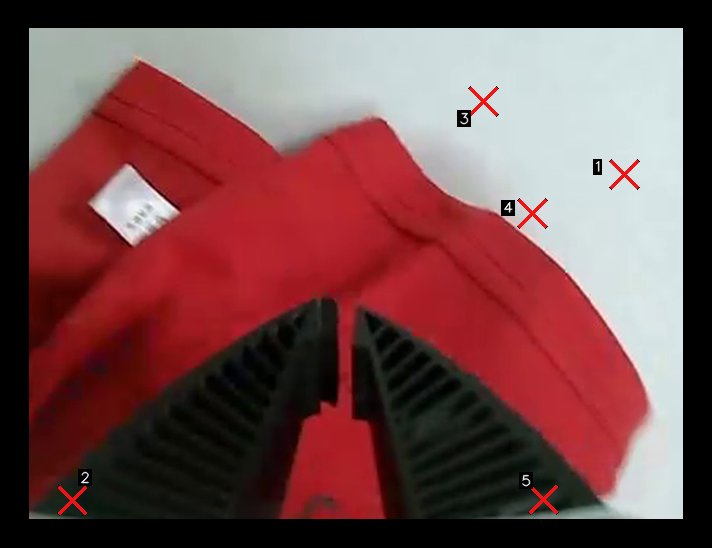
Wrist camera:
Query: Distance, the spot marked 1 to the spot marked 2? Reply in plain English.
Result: Measured point to point, the spot marked 1 and the spot marked 2 are 17.8 centimetres apart.
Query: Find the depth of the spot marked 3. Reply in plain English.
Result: The spot marked 3 is at a depth of 21.0 centimetres.
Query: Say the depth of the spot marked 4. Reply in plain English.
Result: The z-distance from the camera to the spot marked 4 is 21.2 centimetres.
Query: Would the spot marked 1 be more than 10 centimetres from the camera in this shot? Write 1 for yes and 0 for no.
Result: 1
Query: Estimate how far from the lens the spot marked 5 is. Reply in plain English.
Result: From the viewpoint of this photo, the spot marked 5 is 8.5 centimetres away.
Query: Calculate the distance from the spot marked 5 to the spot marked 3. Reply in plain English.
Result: The real-world distance between the spot marked 5 and the spot marked 3 is approximately 14.8 centimetres.
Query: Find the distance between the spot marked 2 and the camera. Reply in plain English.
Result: The distance from the camera to the spot marked 2 comes out to 8.6 centimetres.
